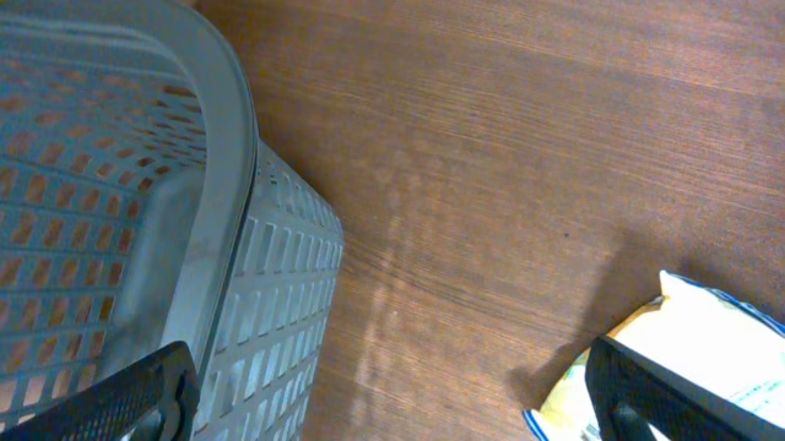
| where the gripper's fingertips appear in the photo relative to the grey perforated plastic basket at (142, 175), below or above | below |
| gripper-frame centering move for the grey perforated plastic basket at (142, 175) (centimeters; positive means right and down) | -26.7, 6.9 |
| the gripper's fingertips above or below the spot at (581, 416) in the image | above |
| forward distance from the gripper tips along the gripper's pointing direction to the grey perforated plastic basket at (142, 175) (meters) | 0.327 |
